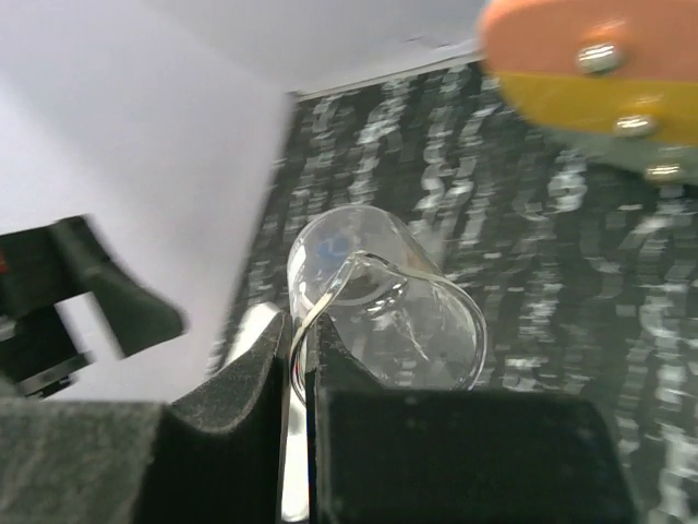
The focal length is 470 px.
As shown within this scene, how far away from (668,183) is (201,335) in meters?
0.776

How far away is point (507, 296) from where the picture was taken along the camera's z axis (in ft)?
1.628

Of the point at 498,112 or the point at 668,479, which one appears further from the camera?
the point at 498,112

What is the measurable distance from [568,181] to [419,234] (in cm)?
18.2

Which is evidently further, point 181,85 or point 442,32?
point 181,85

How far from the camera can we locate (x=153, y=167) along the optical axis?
0.809 metres

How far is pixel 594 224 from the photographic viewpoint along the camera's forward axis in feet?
1.499

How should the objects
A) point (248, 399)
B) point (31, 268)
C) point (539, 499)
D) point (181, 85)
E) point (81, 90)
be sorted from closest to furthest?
1. point (539, 499)
2. point (248, 399)
3. point (31, 268)
4. point (81, 90)
5. point (181, 85)

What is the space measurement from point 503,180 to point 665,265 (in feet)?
0.617

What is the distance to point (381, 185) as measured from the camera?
678 millimetres

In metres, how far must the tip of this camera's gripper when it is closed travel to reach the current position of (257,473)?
0.083

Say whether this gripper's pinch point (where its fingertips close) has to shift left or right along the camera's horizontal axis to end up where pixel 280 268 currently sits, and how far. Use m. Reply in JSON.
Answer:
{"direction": "left", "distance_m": 0.100}

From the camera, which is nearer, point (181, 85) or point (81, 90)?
point (81, 90)

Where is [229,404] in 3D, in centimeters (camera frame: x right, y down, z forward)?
(-1.9, 2.3, 7.4)

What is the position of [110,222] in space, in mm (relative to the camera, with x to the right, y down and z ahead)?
(-403, -67, 775)

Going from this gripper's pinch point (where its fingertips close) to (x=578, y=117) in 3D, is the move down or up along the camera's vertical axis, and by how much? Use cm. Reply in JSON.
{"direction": "up", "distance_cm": 12.8}

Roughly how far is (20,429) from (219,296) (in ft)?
2.974

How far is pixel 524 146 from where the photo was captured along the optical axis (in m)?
0.536

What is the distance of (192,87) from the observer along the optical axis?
32.95 inches

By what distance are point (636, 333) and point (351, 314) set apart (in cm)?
32.8

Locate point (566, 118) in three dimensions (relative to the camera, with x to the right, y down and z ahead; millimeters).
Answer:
(169, -112, 377)

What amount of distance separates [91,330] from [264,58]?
1.858ft

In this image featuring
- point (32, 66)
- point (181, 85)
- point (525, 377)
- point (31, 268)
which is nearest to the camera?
point (31, 268)

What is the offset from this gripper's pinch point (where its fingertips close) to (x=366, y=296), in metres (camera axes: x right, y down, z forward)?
(0.022, -0.006, 0.037)

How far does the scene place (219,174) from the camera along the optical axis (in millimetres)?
894

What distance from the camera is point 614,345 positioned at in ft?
1.362

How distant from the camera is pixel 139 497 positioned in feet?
0.107
